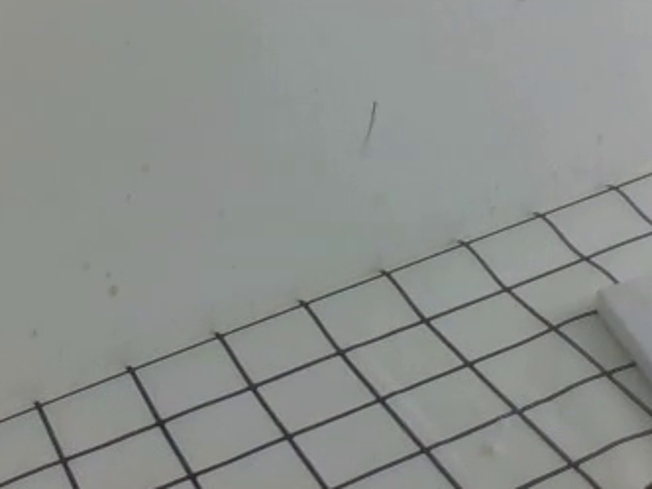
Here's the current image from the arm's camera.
camera to pixel [130, 32] distance pls
Answer:
The camera is 50.6 centimetres from pixel [130, 32].
depth from camera for pixel [340, 360]
Answer:
I'd say 59.1 centimetres.
Tell me the distance between the camera and pixel [252, 85].
Answer:
Approximately 54.9 centimetres.
